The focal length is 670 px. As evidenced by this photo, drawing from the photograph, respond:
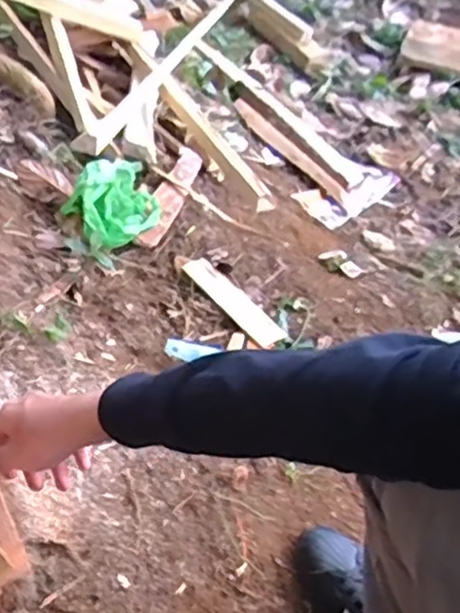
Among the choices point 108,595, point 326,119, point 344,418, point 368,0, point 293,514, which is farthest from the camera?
point 368,0

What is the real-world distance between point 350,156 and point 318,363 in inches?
53.86

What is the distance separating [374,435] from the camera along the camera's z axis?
1.253 feet

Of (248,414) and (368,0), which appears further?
(368,0)

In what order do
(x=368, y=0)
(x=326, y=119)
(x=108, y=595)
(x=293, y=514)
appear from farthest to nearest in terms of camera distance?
(x=368, y=0) > (x=326, y=119) > (x=293, y=514) > (x=108, y=595)

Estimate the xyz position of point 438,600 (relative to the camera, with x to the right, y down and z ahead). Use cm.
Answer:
(13.9, 20.0, 45.1)

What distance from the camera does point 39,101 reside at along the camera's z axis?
1244 mm

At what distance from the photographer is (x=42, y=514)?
717 millimetres

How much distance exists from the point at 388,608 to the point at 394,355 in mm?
329

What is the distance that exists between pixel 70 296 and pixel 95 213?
185 mm

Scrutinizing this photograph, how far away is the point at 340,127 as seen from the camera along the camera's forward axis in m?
1.76

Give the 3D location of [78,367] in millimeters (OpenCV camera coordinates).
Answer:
(-205, 84, 879)

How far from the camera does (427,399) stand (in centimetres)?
36.0

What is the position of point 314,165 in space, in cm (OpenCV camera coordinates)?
(17.5, -29.5, 156.2)

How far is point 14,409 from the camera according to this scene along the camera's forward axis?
52.0 centimetres

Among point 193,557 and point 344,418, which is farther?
point 193,557

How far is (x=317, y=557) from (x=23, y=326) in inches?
18.78

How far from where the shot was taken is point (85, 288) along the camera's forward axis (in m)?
1.01

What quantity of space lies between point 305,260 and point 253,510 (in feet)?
1.78

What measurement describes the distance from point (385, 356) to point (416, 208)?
128.7cm

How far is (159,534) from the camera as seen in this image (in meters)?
0.75

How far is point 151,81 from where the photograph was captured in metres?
1.39
